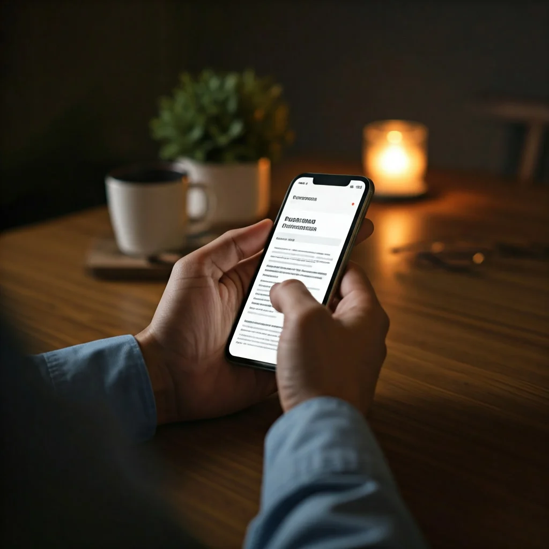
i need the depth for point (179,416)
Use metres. approx. 0.71 m
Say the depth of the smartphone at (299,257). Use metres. approx. 0.75 m
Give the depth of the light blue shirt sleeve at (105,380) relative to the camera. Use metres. approx. 0.70 m
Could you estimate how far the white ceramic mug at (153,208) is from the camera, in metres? approx. 0.99 m
